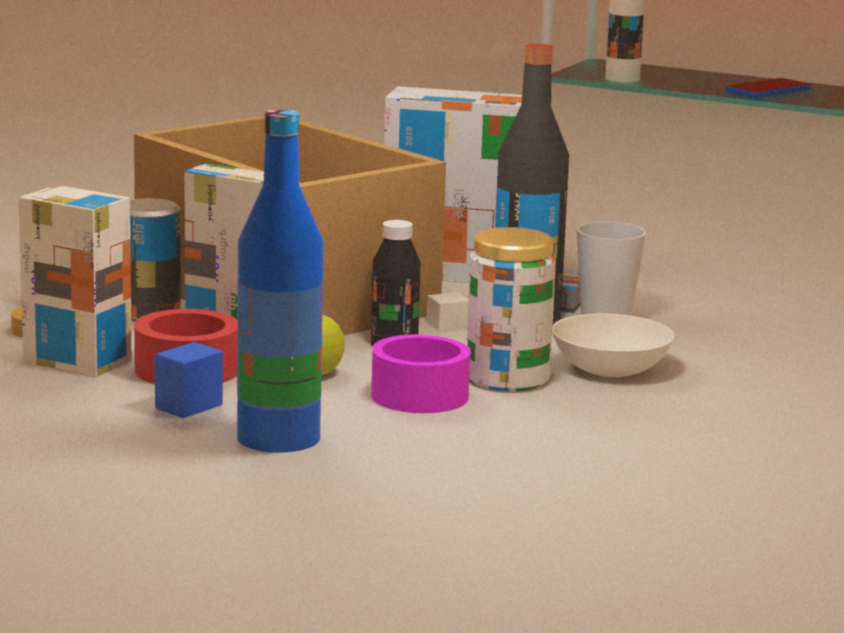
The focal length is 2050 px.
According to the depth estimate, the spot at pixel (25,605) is 1.52 meters from the camera.
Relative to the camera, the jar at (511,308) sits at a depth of 1.98 meters.
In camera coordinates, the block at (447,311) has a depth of 2.19 meters.
